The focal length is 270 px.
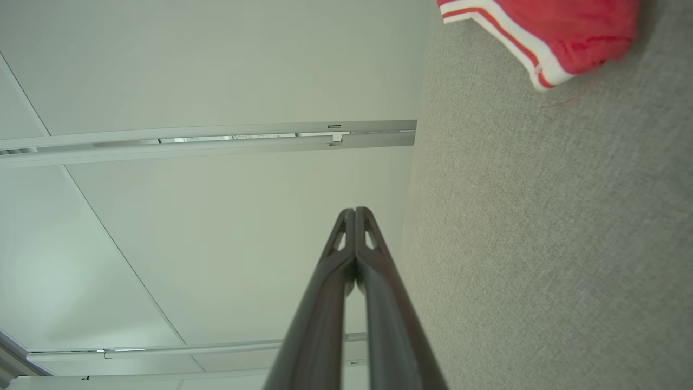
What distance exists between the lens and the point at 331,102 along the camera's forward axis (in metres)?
0.644

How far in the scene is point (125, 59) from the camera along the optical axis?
0.557m

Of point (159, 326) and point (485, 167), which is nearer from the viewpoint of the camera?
point (485, 167)

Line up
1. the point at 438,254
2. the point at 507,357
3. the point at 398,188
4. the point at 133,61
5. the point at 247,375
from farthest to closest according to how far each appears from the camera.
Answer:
1. the point at 247,375
2. the point at 398,188
3. the point at 133,61
4. the point at 438,254
5. the point at 507,357

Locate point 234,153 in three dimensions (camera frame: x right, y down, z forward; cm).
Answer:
(-28.7, -10.3, 68.5)

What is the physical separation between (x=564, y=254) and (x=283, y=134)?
617 millimetres

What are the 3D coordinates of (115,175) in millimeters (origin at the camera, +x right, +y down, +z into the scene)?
(-613, -47, 691)

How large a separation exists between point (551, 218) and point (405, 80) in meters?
0.550

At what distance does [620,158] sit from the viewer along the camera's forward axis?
0.389 ft

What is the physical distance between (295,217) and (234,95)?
0.368 meters

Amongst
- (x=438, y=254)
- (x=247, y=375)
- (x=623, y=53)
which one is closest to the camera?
(x=623, y=53)

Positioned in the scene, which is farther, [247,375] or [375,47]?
[247,375]

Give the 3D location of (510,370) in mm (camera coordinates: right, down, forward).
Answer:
(125, 134, 196)

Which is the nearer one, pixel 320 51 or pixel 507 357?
pixel 507 357

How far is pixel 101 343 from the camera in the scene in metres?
1.045

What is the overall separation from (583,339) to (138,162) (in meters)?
0.874

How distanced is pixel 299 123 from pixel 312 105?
0.056m

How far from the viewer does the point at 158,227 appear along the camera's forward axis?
0.783m

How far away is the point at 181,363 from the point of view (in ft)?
3.739

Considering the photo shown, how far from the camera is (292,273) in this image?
0.909 m

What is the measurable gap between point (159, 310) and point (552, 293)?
120.7 cm

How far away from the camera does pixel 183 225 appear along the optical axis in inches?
30.88

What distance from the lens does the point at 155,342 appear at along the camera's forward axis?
1058 millimetres
